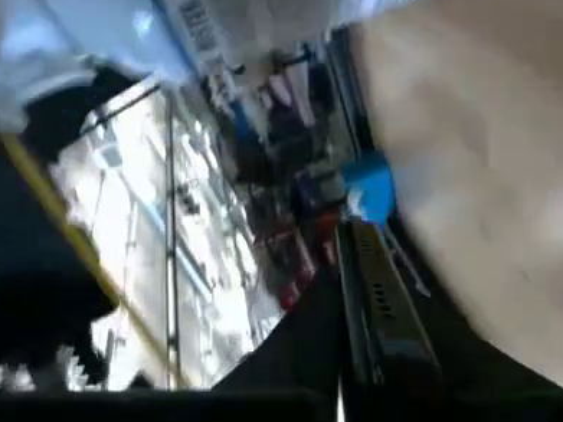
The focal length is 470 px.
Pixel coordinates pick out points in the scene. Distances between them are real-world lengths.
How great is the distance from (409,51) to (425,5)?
0.223 ft

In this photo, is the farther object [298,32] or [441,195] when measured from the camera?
[441,195]

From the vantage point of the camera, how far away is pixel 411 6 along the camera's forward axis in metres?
0.361

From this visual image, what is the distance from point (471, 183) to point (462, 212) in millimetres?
52

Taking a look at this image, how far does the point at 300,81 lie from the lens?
2.074 m

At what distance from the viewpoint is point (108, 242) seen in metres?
4.078

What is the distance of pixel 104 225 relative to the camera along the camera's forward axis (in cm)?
412.7

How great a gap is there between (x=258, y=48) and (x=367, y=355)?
0.085m

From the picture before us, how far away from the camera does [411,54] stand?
1.305 ft

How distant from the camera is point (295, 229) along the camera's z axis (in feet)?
14.786

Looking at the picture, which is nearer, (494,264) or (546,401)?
(546,401)

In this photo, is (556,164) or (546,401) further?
(556,164)

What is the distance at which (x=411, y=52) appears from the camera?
0.398 m

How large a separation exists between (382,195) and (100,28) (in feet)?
1.893

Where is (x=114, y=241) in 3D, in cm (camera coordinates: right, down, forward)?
(-142.7, 25.9, 413.2)

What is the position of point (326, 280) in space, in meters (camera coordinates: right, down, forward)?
(0.009, 0.014, 0.097)

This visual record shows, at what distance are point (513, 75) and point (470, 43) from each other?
0.048m

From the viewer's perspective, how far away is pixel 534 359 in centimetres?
38.1

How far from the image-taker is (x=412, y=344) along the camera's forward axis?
0.067 meters

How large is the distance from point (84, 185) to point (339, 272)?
4.511 meters

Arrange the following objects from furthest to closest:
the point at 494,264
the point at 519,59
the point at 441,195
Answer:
1. the point at 441,195
2. the point at 494,264
3. the point at 519,59

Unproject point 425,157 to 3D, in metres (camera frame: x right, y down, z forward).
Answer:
(0.147, -0.055, 0.469)

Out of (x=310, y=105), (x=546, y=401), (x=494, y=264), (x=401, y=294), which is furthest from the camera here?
(x=310, y=105)
